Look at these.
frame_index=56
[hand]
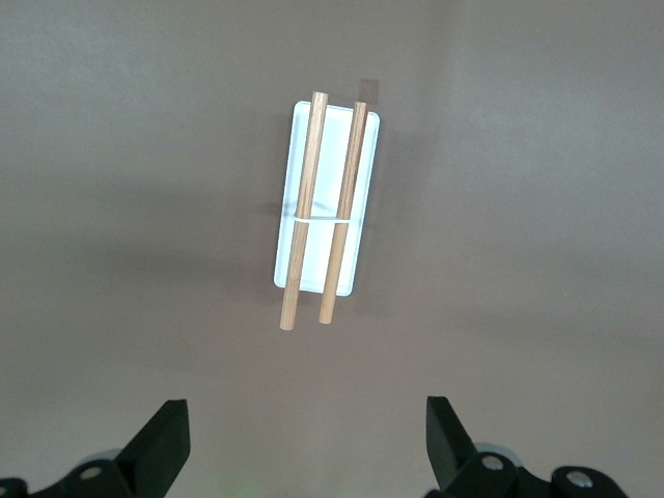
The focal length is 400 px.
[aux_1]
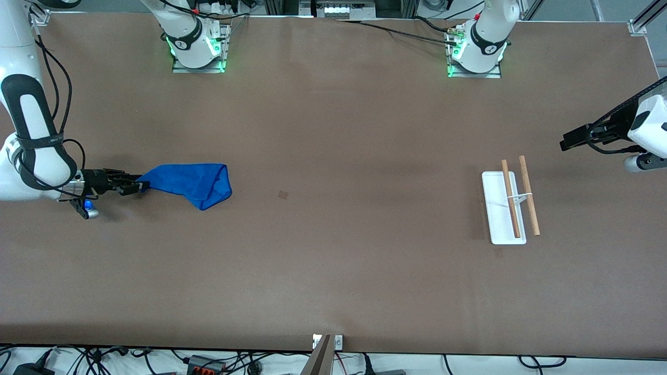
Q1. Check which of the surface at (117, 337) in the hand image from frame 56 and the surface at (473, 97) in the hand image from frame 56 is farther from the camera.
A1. I'd go with the surface at (117, 337) in the hand image from frame 56.

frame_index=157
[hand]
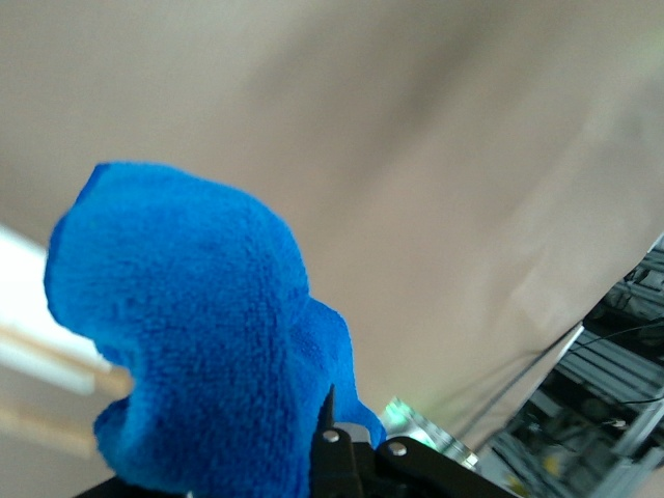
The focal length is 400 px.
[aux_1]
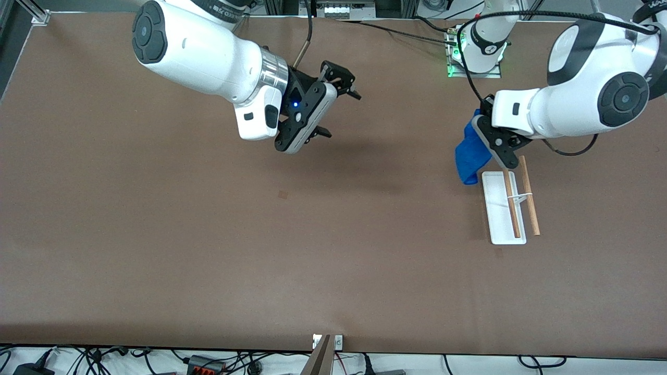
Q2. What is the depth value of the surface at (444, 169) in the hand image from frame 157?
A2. The surface at (444, 169) in the hand image from frame 157 sits about 541 millimeters away.

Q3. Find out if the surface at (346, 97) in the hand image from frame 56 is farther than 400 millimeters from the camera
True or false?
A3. True

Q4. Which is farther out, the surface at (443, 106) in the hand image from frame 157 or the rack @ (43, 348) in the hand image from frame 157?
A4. the surface at (443, 106) in the hand image from frame 157

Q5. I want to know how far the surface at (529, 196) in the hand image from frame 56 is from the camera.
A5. The surface at (529, 196) in the hand image from frame 56 sits about 525 millimeters away.

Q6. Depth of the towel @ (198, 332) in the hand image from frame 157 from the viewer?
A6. Depth: 111 millimeters.

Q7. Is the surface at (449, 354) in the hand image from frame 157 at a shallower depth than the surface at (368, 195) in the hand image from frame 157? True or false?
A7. False

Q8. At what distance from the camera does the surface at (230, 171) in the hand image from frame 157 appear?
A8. Approximately 439 millimeters.

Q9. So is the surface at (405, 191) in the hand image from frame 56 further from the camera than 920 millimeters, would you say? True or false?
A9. False

